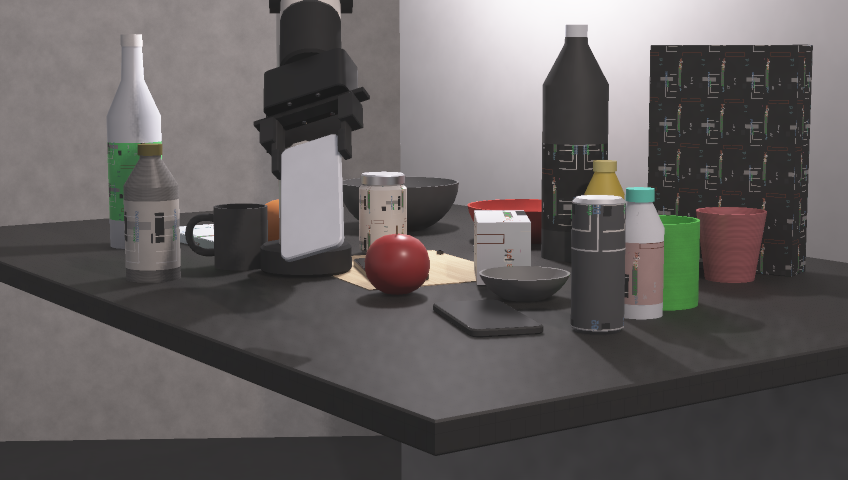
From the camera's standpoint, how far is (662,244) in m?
1.490

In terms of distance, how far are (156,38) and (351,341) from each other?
2792 mm

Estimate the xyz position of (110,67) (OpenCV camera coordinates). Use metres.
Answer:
(-0.881, -0.485, 4.009)

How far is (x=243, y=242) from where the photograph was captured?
71.57 inches

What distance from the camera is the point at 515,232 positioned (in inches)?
66.24

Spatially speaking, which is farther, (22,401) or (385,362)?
(22,401)

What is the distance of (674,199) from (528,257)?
25.9 centimetres

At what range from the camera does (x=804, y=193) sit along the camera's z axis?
177.9 centimetres

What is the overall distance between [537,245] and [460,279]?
1.089 feet

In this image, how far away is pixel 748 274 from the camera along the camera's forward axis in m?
1.719

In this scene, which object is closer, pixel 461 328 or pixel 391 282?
pixel 461 328

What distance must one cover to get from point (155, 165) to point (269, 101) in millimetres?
261

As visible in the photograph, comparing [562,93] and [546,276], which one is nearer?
[546,276]

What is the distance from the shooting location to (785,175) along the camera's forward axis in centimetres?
175.0

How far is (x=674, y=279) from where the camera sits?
153.4cm

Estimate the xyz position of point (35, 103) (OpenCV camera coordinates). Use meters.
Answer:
(-1.093, -0.384, 4.013)

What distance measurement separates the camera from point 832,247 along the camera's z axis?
189.3 cm
